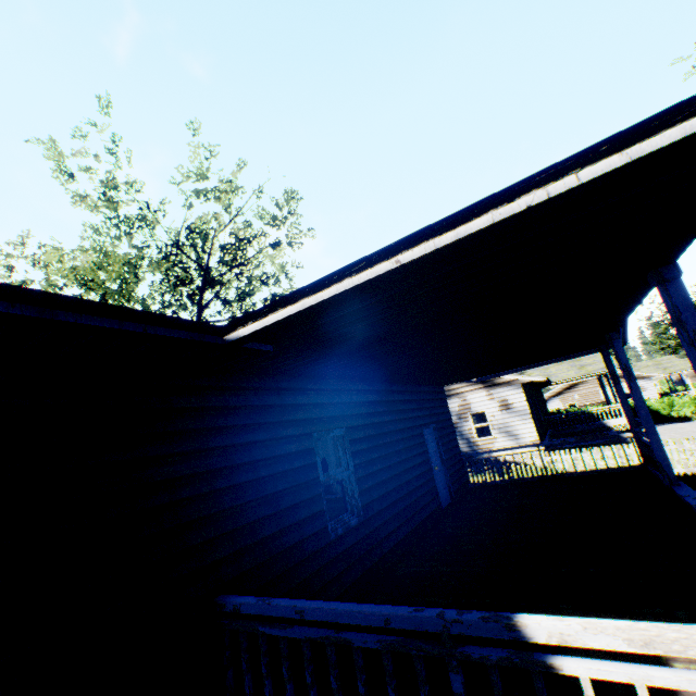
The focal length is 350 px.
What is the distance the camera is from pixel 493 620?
2234 millimetres

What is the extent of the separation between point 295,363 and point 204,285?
21262 millimetres

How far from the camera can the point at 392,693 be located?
8.34 feet

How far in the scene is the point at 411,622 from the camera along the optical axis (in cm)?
251

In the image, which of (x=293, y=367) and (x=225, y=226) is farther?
(x=225, y=226)

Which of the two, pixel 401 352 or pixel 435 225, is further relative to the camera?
pixel 401 352

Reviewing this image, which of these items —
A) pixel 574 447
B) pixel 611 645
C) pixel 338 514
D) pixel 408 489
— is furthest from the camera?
pixel 574 447

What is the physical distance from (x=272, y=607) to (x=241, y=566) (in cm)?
92

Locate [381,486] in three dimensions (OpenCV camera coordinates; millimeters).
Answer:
(662, 2767, 6945)

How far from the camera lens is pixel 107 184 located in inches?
678

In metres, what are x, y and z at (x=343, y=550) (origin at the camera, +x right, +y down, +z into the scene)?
(-0.08, 3.16, 5.42)

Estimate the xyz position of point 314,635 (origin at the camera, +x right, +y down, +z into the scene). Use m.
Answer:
(-0.28, 2.41, 2.91)

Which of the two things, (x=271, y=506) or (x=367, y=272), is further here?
(x=271, y=506)

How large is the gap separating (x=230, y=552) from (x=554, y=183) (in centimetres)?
441

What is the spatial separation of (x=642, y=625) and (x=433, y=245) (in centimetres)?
242

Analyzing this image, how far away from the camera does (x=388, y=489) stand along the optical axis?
7.16 metres

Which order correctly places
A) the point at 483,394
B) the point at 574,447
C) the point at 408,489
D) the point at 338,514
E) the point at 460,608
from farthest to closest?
the point at 574,447, the point at 483,394, the point at 338,514, the point at 408,489, the point at 460,608

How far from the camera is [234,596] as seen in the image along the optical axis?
3.51 m

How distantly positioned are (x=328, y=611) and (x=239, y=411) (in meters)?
2.48

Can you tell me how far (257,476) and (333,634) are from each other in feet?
6.69

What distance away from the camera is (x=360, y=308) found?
3.24m

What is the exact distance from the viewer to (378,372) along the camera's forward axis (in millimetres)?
6961

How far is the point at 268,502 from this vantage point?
176 inches
